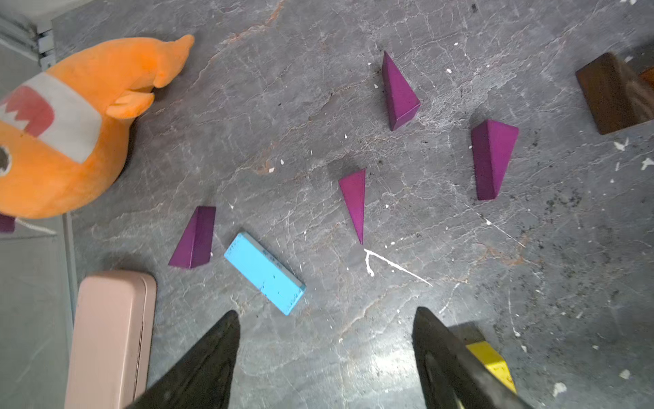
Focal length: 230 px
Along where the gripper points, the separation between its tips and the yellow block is 6 centimeters.
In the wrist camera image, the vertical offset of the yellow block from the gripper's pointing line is 11 centimeters down.
